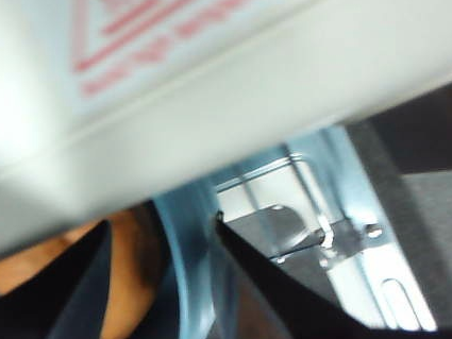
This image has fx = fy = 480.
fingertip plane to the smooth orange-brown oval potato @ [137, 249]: 8 mm.
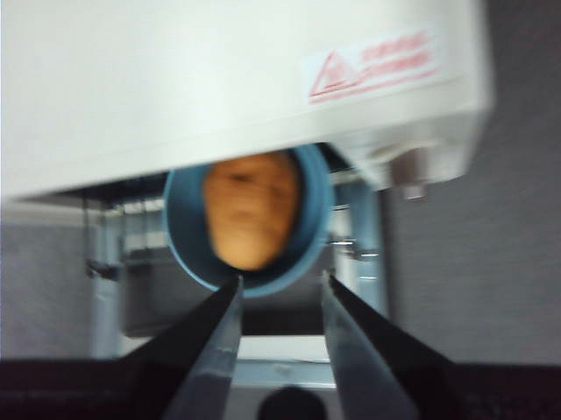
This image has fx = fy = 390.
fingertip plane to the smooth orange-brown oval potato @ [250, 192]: 117 mm.
